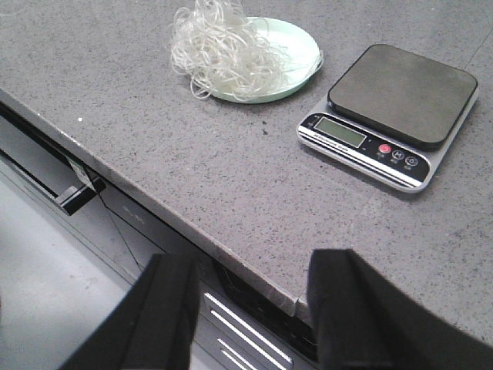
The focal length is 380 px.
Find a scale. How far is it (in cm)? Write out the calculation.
Location: (389, 119)
Edges: (335, 84), (452, 140)
Size in the image = √((452 − 335)² + (140 − 84)²) = 130 px
Actual size ≈ 14.0 cm
Depth = focal length × actual size / size in the image = 380 × 14.0 / 130 = 40.9 cm
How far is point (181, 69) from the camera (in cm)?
52.9
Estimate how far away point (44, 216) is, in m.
1.407
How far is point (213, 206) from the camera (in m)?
0.388
